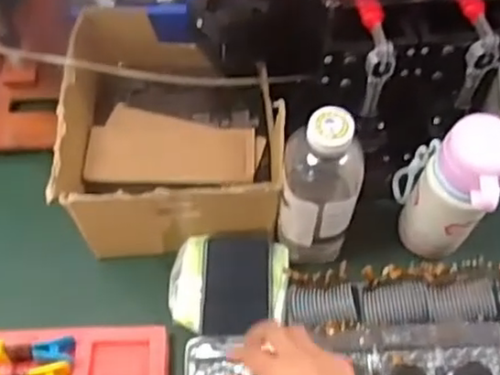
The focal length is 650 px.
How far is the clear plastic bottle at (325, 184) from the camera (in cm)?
65.9
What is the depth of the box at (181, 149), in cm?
75.5
